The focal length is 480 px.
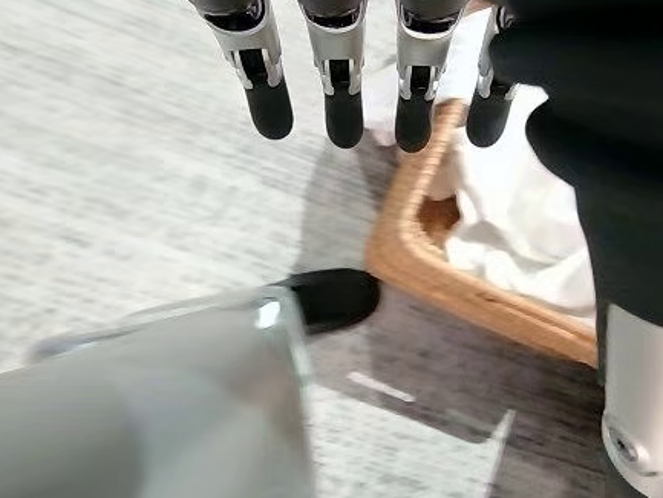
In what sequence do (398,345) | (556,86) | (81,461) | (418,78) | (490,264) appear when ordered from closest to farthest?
(556,86)
(418,78)
(81,461)
(490,264)
(398,345)

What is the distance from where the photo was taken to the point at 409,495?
0.519 meters

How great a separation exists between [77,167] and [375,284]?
34.8cm

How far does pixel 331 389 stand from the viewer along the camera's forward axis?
0.525m

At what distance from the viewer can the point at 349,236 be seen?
1.820 feet

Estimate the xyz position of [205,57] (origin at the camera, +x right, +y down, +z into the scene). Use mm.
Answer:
(-145, -224, 572)

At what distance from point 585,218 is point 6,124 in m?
0.623

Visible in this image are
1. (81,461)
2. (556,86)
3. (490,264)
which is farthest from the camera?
(490,264)

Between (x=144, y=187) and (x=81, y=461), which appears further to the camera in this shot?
(x=144, y=187)

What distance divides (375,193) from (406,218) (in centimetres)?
23.1

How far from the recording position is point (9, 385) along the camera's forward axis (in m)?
0.196

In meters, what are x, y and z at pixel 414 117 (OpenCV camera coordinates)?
(0.029, -0.046, 0.164)

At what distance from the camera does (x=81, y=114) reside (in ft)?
1.806

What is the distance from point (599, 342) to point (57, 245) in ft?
1.817

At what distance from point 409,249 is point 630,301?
272 millimetres

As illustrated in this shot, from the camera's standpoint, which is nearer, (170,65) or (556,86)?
(556,86)

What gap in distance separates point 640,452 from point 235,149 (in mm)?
524

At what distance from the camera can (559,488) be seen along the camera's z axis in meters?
0.537

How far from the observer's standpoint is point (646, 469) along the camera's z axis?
0.291ft

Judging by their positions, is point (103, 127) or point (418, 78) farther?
point (103, 127)

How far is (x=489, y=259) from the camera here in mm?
389

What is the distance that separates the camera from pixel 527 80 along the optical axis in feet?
0.198

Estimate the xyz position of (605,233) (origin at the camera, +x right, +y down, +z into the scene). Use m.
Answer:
(0.036, -0.002, 0.060)
